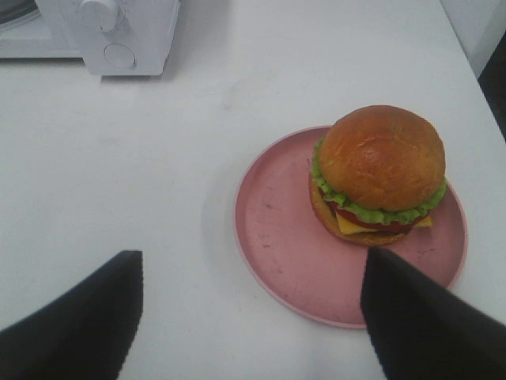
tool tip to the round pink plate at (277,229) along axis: 23.8cm.
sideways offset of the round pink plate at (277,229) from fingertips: 2.8cm to the right.
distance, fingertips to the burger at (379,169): 22.0cm.
